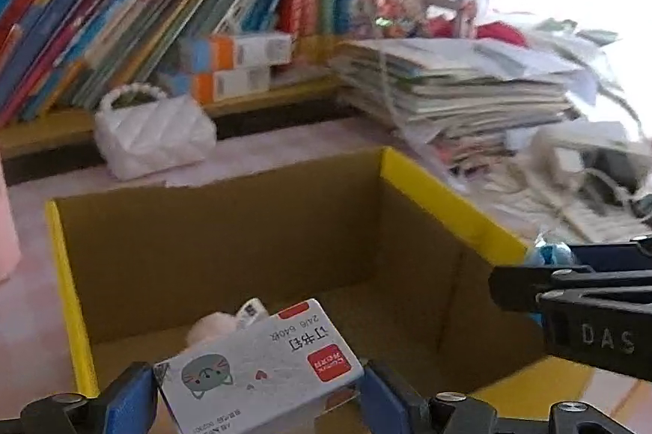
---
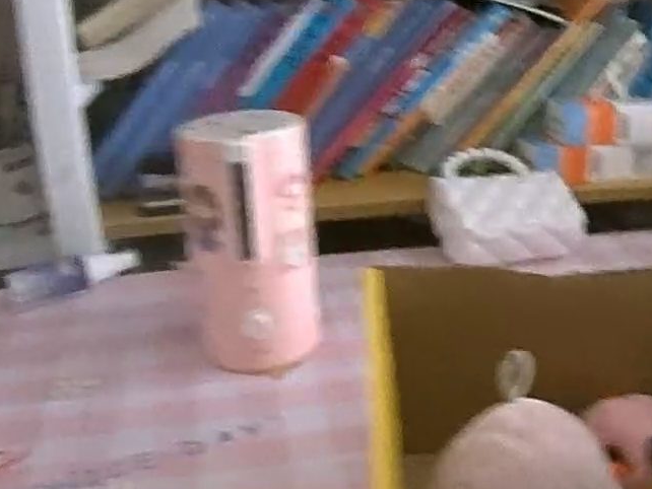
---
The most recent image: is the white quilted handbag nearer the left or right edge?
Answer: right
